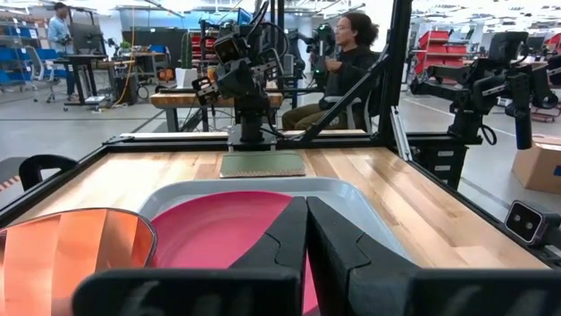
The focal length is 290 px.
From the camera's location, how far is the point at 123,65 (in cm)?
499.8

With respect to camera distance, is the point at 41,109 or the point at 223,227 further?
the point at 41,109

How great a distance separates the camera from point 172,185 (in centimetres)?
51.5

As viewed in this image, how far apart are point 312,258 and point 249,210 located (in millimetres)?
348

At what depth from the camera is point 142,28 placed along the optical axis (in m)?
4.801

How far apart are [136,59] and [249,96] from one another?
514.3 cm

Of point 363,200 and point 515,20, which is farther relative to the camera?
point 515,20

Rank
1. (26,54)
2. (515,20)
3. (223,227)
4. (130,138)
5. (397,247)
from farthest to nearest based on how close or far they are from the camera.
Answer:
(26,54) → (515,20) → (130,138) → (223,227) → (397,247)

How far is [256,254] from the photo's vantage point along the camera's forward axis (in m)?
0.063

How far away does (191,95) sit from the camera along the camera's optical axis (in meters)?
1.690

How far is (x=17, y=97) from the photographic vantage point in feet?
17.171

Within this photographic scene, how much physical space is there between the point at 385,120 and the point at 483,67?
257 mm

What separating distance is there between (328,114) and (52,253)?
67.3cm

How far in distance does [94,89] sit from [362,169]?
572.8cm

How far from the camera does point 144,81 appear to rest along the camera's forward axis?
5.180 metres

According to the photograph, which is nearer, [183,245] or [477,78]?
[183,245]

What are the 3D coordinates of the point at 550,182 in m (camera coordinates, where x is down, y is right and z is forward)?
(0.190, 2.088, 2.203)

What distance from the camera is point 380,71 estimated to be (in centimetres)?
73.0

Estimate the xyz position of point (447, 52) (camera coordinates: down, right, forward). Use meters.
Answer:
(-1.718, 2.704, 4.661)

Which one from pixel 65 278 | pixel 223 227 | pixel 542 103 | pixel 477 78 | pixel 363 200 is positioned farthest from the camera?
pixel 477 78

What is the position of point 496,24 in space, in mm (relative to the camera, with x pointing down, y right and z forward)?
(-2060, 3328, 4419)

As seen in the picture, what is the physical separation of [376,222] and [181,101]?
151.8 cm

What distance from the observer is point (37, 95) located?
5217 millimetres
